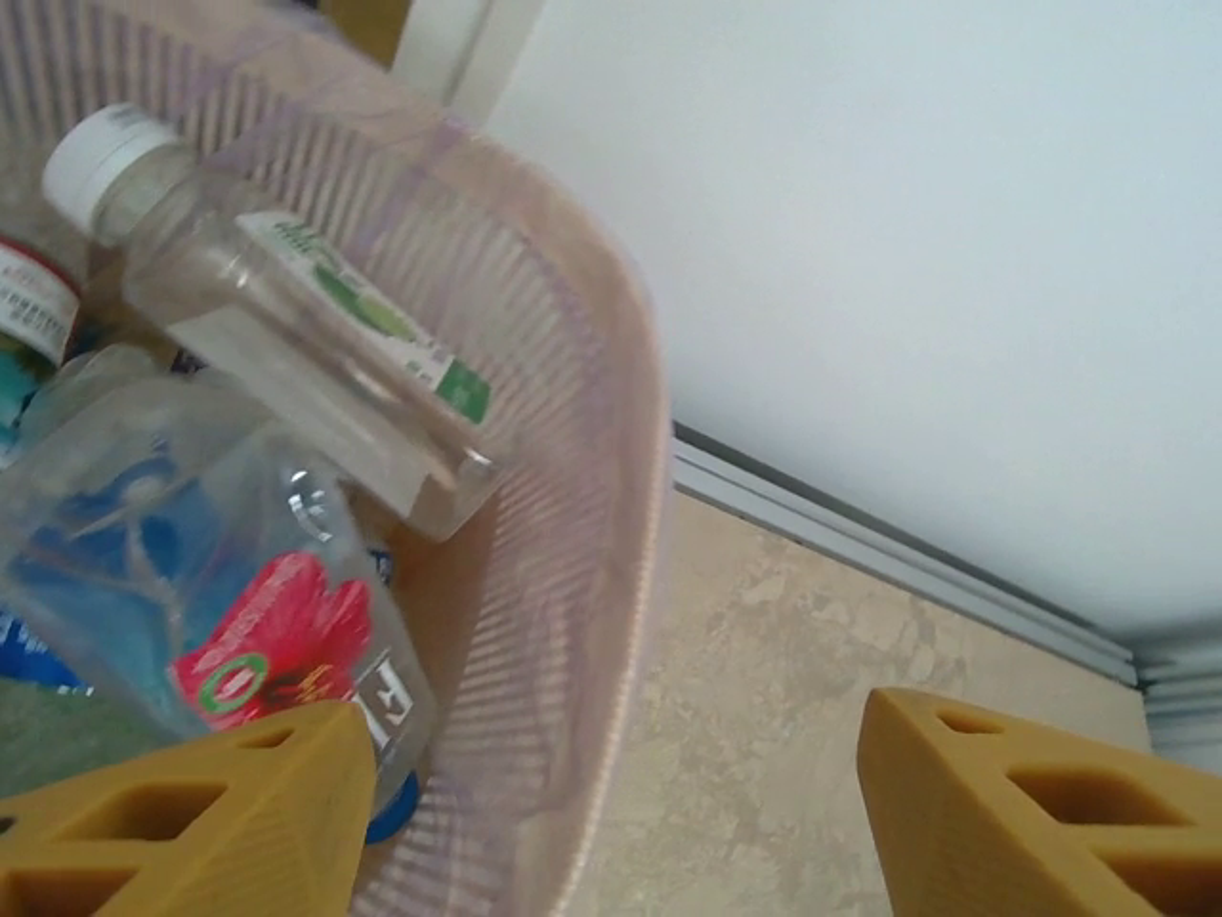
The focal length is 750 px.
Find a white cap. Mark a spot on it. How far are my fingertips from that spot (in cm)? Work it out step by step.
Where the fingertips would meet: pixel (609, 725), depth ~ 9.4 cm
White cap: pixel (117, 134), depth ~ 21.1 cm
Ahead = object depth - fingertip depth = 21.1 - 9.4 = 11.7 cm
Right of the fingertips ~ -14.0 cm
Down from the fingertips ~ -12.5 cm
Straight-line distance = sqrt(ahead**2 + right**2 + down**2) = sqrt(11.7**2 + (-14.0)**2 + (-12.5)**2) = 22.1 cm
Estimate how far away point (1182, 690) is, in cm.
81.7
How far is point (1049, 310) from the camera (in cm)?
50.1
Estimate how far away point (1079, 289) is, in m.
0.481
